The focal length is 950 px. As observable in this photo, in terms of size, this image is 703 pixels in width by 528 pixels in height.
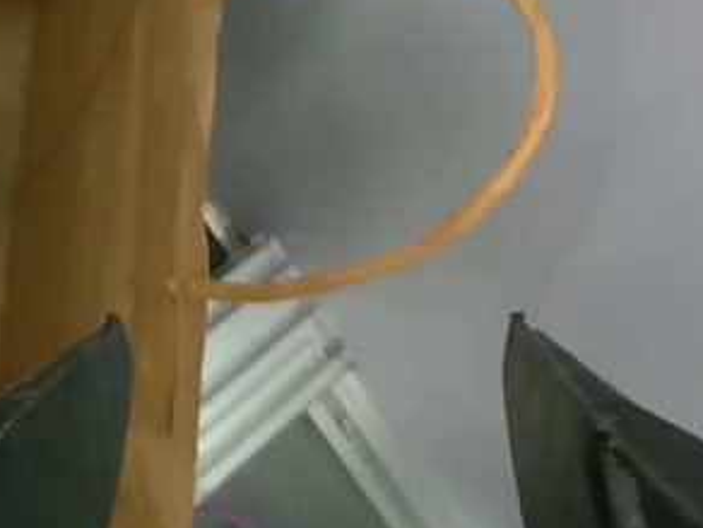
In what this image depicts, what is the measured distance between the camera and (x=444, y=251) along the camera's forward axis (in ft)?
1.357

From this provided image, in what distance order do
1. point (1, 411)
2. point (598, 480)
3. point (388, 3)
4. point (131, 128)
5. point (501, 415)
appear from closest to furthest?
point (598, 480) < point (1, 411) < point (131, 128) < point (388, 3) < point (501, 415)

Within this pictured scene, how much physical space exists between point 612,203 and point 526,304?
79 mm

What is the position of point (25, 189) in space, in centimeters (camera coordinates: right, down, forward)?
(-15.6, -3.6, 45.2)

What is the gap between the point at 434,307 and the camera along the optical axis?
447 mm

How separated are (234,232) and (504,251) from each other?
212mm

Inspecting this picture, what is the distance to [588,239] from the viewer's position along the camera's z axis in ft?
1.128

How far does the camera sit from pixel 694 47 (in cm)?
26.7

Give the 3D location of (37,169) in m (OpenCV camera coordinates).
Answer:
(-0.142, -0.043, 0.425)

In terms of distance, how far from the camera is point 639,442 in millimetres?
93

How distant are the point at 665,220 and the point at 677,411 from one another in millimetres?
88

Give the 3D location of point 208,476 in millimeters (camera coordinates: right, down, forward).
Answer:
(-78, 114, 519)

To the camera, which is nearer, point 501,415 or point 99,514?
point 99,514

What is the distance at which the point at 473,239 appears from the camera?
0.393 metres

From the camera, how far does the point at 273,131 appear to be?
0.463 metres

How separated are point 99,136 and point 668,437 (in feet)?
0.865

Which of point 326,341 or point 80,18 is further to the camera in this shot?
point 326,341

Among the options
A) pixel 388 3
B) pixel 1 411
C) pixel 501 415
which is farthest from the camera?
pixel 501 415

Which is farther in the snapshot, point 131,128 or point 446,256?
point 446,256

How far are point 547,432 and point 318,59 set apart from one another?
31.3cm

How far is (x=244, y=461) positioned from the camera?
0.531 meters

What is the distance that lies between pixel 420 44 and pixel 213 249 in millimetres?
231

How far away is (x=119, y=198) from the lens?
0.960ft
